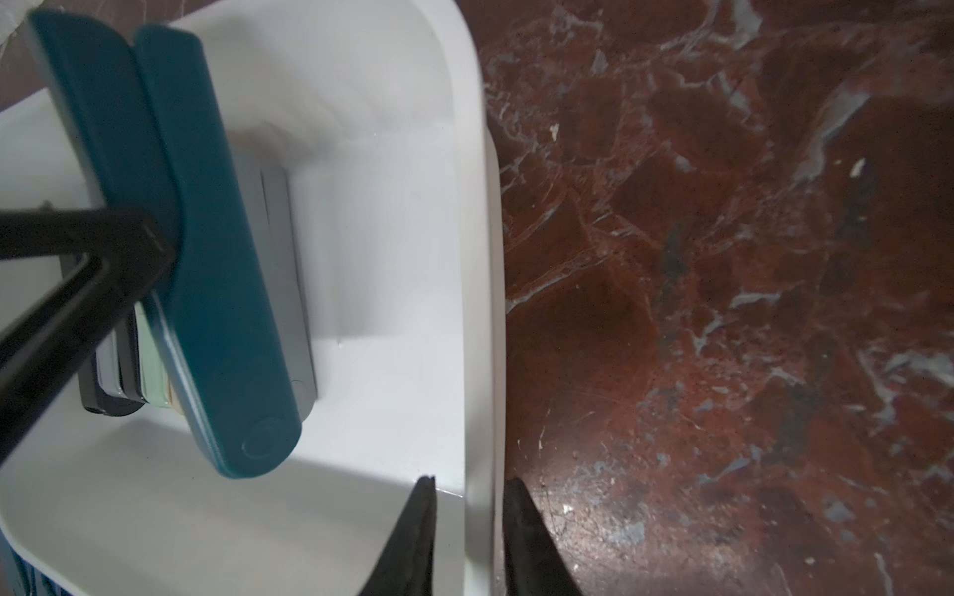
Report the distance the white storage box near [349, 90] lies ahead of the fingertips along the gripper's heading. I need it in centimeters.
10.6
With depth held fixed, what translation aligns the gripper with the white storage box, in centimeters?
left: 5.2, then up: 9.9
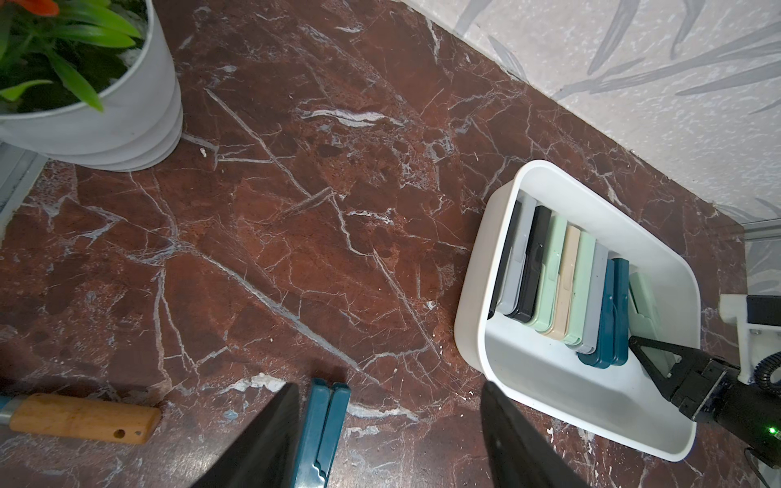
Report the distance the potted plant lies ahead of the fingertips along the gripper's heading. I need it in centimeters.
9.5
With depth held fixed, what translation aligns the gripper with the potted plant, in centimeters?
left: 15.4, then up: 8.7
